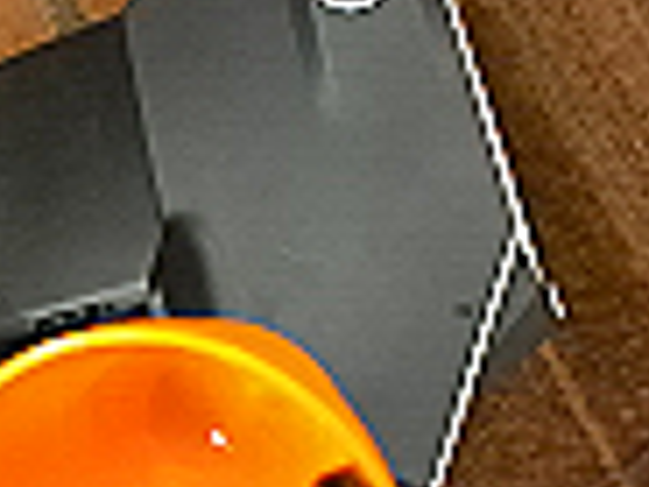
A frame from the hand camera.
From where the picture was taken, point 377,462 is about 11.9cm away.
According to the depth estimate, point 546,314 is 41.0cm from the camera.
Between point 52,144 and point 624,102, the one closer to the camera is point 52,144.
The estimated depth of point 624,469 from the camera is 63.9cm.
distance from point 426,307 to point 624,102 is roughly 37.8cm
